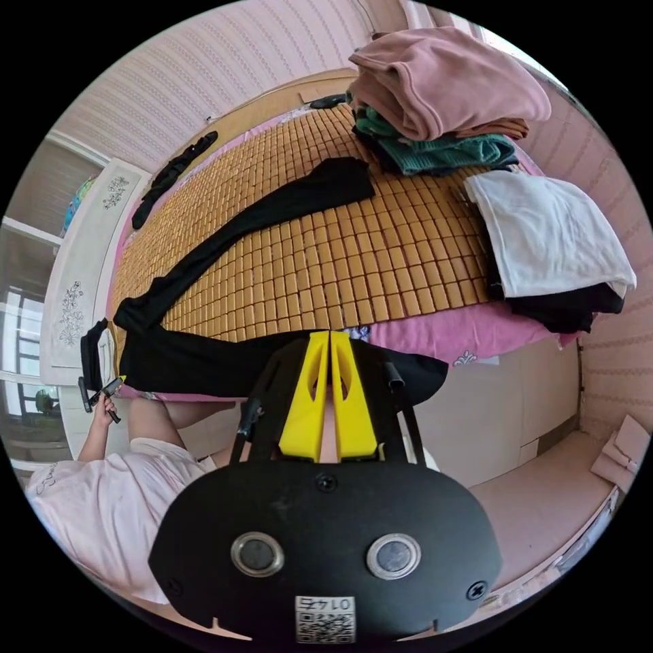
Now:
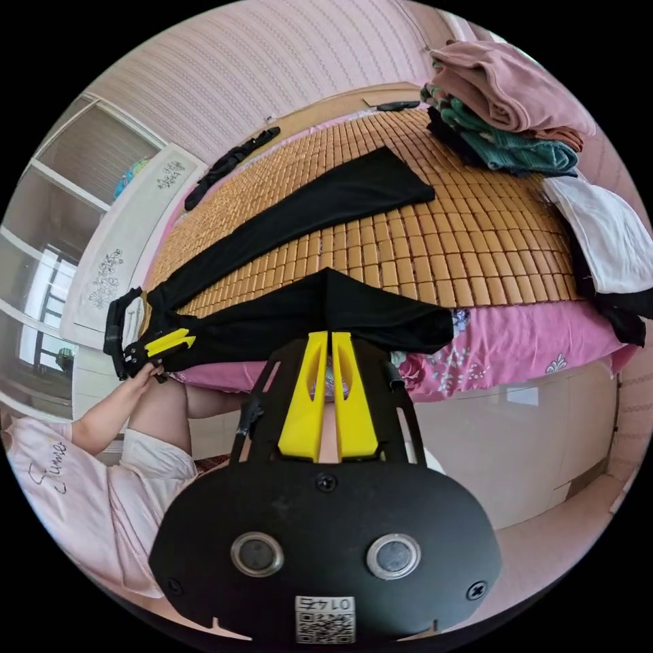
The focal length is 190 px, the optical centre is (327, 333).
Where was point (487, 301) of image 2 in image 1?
[386, 317]
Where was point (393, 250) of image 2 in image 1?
[309, 278]
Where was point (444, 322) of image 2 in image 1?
hidden
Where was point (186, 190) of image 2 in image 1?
[131, 207]
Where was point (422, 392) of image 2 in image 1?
hidden
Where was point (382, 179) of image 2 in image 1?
[302, 202]
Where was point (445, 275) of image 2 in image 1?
[350, 298]
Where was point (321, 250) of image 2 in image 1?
[253, 282]
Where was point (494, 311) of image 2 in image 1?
[393, 324]
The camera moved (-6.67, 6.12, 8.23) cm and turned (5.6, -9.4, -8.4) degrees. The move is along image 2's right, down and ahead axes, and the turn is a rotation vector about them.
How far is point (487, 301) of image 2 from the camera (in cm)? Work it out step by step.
Same point in image 1: (386, 317)
Lens distortion: too large to triangulate
Estimated depth ≈ 19.5 cm
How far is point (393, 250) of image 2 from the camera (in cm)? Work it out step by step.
Same point in image 1: (309, 278)
Lens distortion: too large to triangulate
Estimated depth ≈ 26.8 cm
